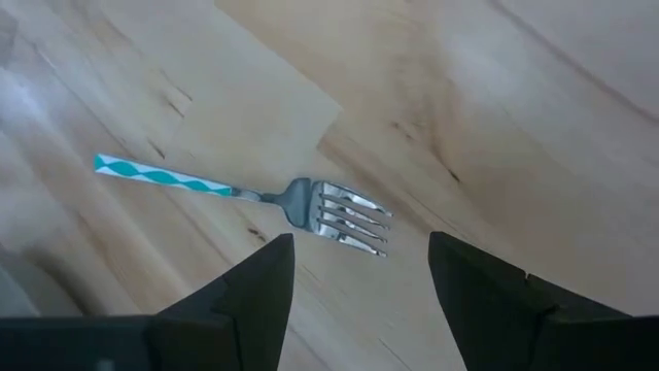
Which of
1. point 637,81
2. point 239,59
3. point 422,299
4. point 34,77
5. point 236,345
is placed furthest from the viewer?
point 34,77

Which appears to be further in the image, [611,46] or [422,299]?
[422,299]

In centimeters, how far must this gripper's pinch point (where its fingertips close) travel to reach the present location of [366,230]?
2.6

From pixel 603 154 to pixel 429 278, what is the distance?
0.07 metres

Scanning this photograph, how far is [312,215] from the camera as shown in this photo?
14.4cm

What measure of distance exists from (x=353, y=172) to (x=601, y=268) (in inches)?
3.44

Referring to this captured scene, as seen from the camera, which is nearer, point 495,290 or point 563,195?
point 495,290

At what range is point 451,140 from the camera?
0.386 ft

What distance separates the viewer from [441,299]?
0.319 feet

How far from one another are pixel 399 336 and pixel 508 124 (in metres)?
0.09

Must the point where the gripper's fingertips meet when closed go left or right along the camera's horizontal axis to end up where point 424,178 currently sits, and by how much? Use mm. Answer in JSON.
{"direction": "right", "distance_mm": 24}

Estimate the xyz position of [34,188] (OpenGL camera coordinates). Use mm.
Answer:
(-217, -1, -242)

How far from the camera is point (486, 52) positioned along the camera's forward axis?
0.361 feet

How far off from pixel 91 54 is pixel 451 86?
20.7 centimetres

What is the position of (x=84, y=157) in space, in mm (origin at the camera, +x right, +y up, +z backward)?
(-157, 19, -211)

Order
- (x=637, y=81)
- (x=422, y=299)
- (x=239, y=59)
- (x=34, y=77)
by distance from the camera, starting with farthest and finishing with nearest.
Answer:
(x=34, y=77) → (x=239, y=59) → (x=422, y=299) → (x=637, y=81)

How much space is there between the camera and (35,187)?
241 mm

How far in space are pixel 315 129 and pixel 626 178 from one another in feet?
0.34

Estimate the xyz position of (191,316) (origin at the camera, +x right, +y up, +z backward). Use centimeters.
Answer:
(-2.4, -2.2, -5.7)

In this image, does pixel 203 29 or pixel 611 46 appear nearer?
pixel 611 46

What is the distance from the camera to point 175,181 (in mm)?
171

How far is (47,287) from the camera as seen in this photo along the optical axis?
0.21 metres

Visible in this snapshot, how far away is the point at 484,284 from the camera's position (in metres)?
0.07

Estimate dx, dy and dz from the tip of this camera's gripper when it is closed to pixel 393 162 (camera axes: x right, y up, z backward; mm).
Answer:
(14, 28, -18)

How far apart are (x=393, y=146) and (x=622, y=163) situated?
6.9cm

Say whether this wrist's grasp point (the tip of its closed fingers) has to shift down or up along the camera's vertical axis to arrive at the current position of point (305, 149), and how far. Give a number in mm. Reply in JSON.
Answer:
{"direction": "up", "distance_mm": 34}

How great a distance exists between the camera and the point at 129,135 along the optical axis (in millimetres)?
191
